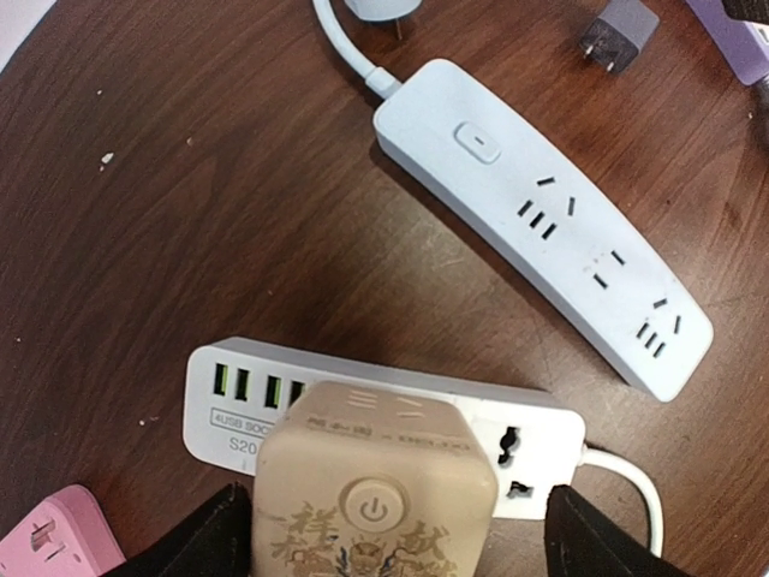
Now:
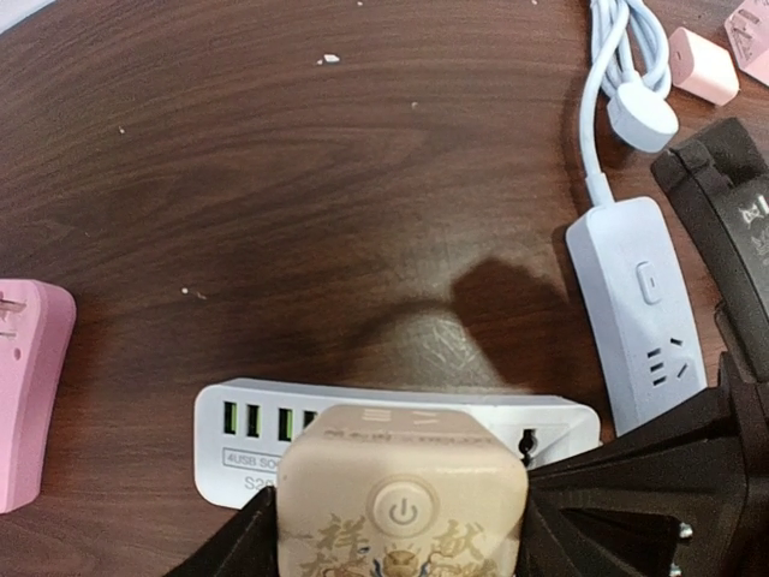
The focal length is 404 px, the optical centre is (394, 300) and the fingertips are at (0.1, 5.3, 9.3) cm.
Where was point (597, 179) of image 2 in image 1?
[375, 76]
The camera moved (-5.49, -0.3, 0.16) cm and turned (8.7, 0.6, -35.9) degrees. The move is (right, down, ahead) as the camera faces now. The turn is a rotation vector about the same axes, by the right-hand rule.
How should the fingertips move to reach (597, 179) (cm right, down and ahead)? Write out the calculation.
Same point in image 1: (375, 76)
Lens distortion: too large to triangulate
Estimated depth ≈ 16.7 cm
Right of the camera ≈ 9.5 cm
Down from the camera ≈ -5.6 cm
From the fingertips = (right, down, depth) - fingertips = (9.5, -5.6, 16.7) - (0.1, 5.3, 9.3) = (9.4, -10.9, 7.4) cm
Between the fingers? no
